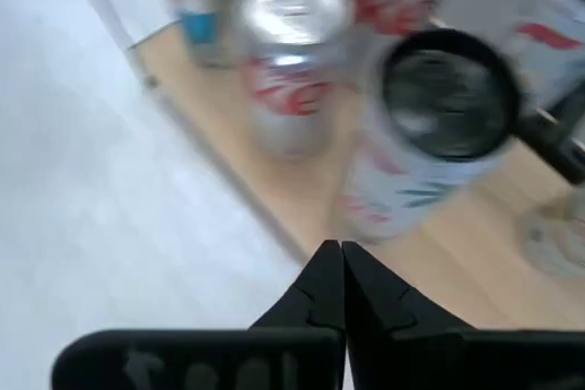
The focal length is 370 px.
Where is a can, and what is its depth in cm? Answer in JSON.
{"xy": [443, 92], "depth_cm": 12.8}
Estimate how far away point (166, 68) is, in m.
0.307
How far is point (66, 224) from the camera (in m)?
0.306
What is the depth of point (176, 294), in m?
0.287
